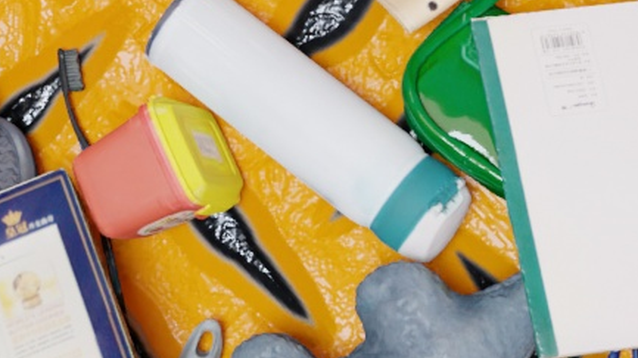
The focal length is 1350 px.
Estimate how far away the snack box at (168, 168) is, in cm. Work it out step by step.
Endpoints: (82, 198), (225, 140)
Real size ≈ 9.8 cm
Apparent size = √((225 − 82)² + (198 − 140)²) = 154 px
Depth = focal length × real size ÷ apparent size = 1350 × 9.8 ÷ 154 = 85.9 cm
